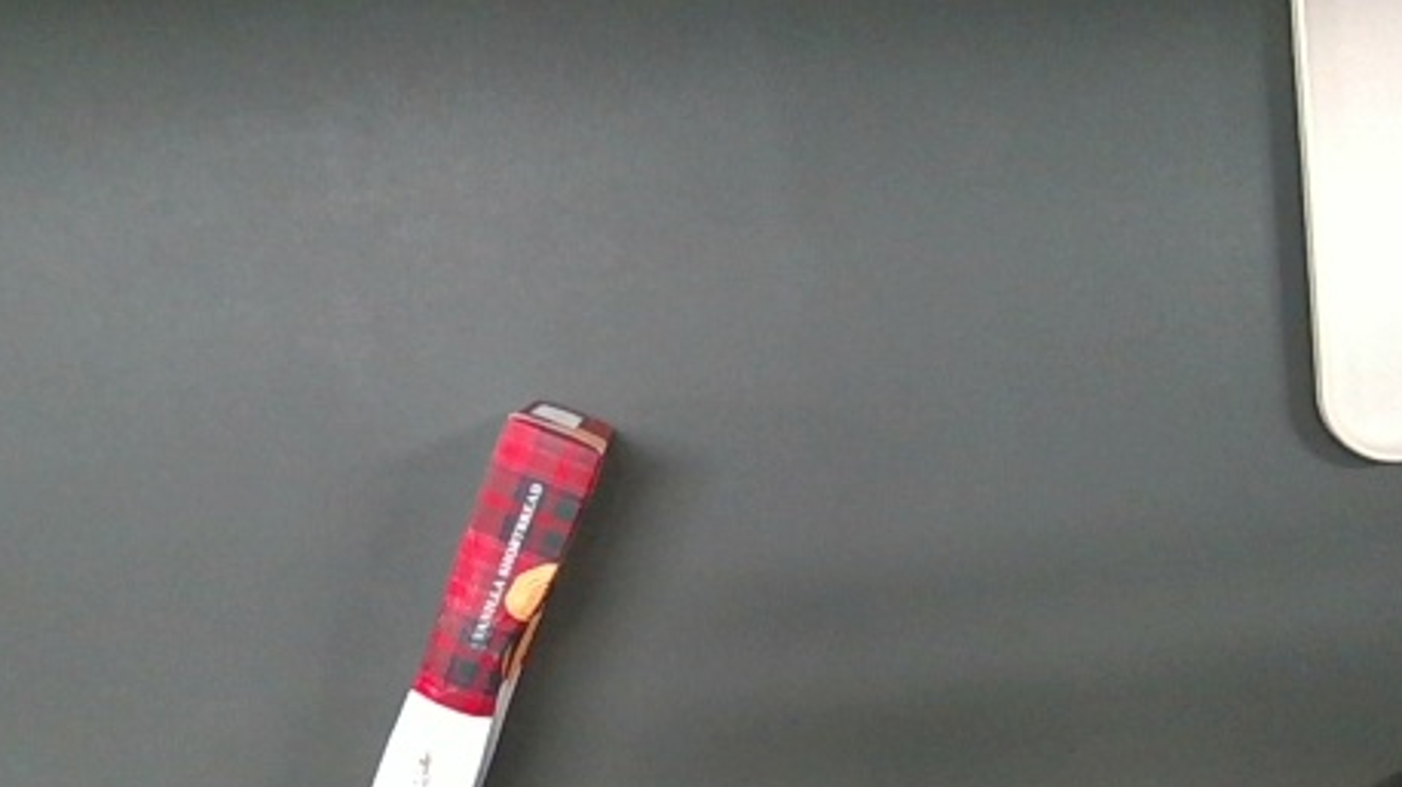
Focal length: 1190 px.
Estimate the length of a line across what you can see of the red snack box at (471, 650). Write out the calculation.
Real size ≈ 4.1 cm
Edges: (433, 636), (519, 669)
Size in pixels = √((519 − 433)² + (669 − 636)²) = 92 px
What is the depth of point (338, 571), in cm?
56.9
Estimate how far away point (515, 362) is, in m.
0.554
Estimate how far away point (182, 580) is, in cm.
57.2
